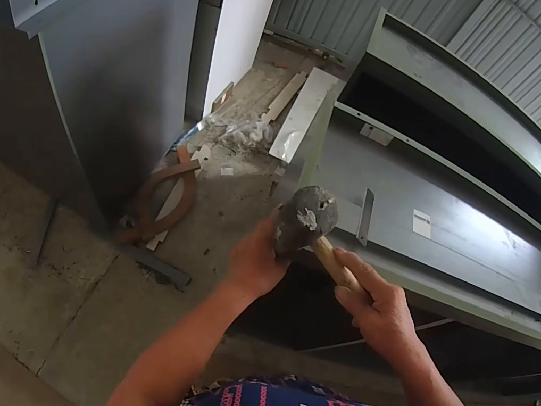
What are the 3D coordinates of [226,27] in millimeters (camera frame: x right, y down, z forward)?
(-193, -737, 1221)

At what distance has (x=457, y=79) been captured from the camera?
784 millimetres

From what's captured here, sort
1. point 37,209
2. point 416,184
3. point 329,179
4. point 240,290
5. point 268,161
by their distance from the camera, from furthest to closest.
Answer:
point 268,161 → point 37,209 → point 416,184 → point 329,179 → point 240,290

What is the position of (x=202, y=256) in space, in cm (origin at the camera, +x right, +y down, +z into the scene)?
(-29.1, 22.5, 135.8)

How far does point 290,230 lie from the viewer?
0.358 m

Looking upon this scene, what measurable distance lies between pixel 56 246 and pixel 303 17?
2081mm

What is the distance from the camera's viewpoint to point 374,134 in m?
0.592

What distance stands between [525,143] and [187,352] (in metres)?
1.066

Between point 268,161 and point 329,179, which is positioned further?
point 268,161

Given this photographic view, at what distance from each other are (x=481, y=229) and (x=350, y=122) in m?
0.355

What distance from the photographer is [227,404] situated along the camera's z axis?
0.761ft

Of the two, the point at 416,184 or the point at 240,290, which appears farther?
the point at 416,184

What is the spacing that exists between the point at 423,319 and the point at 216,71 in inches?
52.77

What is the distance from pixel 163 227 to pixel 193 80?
0.649 metres

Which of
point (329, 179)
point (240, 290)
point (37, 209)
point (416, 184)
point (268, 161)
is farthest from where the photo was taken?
point (268, 161)

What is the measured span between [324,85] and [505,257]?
161.3 cm

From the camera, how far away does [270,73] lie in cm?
208.0

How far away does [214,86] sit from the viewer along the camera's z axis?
5.008ft

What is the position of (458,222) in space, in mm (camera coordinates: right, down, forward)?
(368, 33, 567)

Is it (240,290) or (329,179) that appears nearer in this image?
(240,290)

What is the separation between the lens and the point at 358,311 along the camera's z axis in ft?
1.091

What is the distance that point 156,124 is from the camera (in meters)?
1.259

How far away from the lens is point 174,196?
1.420m
